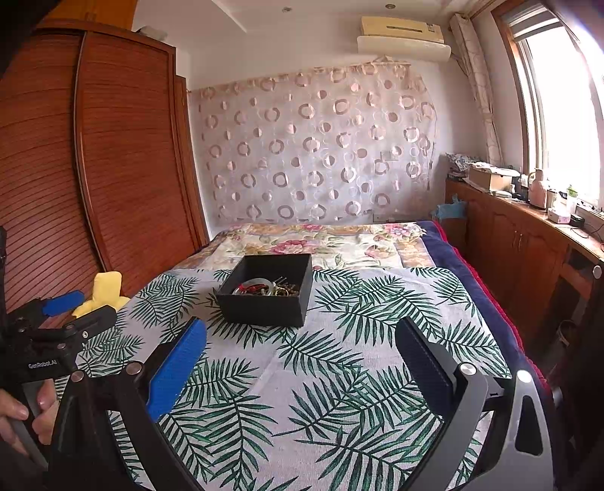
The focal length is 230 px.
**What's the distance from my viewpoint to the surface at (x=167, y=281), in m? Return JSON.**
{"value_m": 0.488}

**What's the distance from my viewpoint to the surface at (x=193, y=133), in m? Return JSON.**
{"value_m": 1.999}

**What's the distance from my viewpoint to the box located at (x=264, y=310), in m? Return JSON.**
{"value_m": 0.317}

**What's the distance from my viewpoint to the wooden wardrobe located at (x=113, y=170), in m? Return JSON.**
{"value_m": 0.733}

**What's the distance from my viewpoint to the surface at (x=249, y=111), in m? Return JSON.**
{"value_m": 1.863}

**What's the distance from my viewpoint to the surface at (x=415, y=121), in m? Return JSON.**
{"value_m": 1.647}

